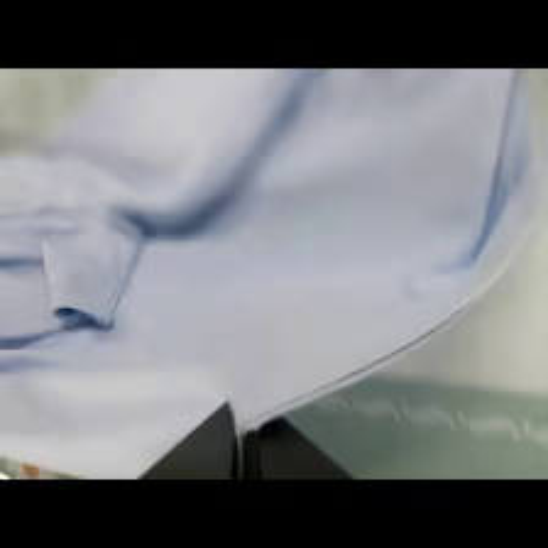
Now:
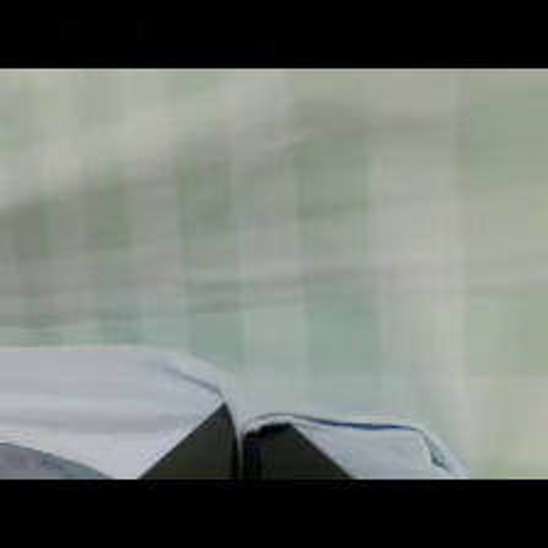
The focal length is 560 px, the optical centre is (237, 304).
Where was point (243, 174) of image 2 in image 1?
out of view
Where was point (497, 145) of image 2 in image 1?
out of view
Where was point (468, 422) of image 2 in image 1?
out of view
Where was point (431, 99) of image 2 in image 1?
out of view
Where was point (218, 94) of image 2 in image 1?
out of view
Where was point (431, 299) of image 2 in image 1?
out of view
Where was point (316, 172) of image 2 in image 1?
out of view
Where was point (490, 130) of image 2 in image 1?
out of view
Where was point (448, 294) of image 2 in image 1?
out of view
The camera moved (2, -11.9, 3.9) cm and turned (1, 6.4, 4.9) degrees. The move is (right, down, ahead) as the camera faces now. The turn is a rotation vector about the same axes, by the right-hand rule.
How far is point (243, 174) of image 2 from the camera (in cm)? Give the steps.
In image 1: out of view, so can't triangulate
Estimated depth ~ 30.9 cm
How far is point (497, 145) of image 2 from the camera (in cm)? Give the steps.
In image 1: out of view, so can't triangulate
Estimated depth ~ 24.0 cm
